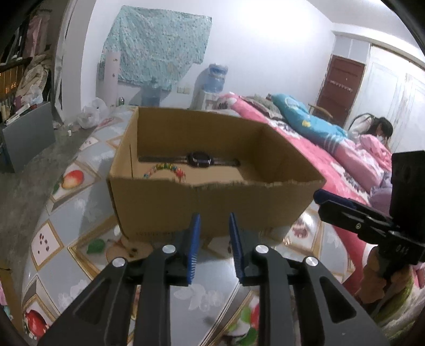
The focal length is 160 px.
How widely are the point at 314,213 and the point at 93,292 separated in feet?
1.312

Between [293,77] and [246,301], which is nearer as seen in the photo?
[246,301]

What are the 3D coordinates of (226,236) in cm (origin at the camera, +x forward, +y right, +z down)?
(23.6, 2.1, 9.6)

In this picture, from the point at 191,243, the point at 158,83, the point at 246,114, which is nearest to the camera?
the point at 191,243

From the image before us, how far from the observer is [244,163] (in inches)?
16.40

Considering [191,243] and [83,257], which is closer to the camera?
[191,243]

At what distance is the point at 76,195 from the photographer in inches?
8.34

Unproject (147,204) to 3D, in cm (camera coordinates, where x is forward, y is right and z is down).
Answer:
(15.1, -6.4, 3.1)

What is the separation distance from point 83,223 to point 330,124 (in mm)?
1582

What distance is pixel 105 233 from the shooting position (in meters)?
0.184

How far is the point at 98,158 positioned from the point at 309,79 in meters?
3.180

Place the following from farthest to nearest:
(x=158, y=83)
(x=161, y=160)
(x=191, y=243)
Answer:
(x=158, y=83) > (x=161, y=160) > (x=191, y=243)

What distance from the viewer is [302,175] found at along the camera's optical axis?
27.1cm

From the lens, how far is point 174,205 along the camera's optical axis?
0.160m

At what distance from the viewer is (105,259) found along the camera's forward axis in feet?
0.512

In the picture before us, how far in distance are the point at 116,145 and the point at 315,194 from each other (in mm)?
414

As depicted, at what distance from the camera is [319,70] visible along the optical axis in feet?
6.895

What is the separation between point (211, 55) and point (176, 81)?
1.879ft

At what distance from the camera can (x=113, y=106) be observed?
1.656 metres

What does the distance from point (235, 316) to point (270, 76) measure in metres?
2.663

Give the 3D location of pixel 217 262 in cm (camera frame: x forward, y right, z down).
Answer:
(19.9, 0.8, 12.0)

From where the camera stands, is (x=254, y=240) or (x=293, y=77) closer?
(x=254, y=240)

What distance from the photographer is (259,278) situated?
0.206ft
